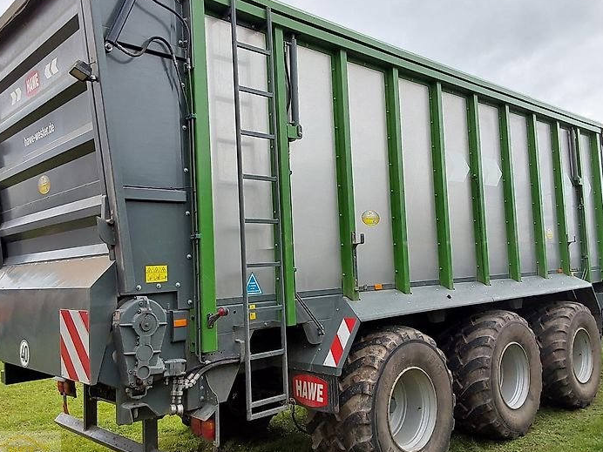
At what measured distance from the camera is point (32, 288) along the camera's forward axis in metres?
3.74

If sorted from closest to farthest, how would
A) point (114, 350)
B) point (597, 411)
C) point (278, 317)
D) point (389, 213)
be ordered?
1. point (114, 350)
2. point (278, 317)
3. point (389, 213)
4. point (597, 411)

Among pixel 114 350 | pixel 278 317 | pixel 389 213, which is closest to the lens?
pixel 114 350

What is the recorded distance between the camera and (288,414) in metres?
6.16

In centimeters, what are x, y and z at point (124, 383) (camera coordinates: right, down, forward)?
(-95, 84, 314)

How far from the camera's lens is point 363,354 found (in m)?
4.13

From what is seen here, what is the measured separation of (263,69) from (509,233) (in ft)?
10.8

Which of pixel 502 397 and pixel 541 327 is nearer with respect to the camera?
pixel 502 397

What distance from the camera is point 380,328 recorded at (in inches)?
176

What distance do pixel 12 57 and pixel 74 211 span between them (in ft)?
4.77

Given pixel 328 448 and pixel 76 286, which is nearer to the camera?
pixel 76 286

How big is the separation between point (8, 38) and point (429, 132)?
3.43 m

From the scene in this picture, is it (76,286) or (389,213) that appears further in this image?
(389,213)

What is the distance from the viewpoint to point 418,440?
445 centimetres

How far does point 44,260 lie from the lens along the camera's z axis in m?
4.09

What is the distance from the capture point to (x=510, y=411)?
5243mm

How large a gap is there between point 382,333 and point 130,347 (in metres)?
1.91

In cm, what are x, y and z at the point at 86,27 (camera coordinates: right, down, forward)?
(-118, -109, 324)

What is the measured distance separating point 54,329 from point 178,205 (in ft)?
3.39

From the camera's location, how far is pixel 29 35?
4081 mm

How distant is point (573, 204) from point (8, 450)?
22.0 ft

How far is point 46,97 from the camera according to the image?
3.88m

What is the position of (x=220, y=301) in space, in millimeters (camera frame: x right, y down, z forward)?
(-485, 456, 3541)
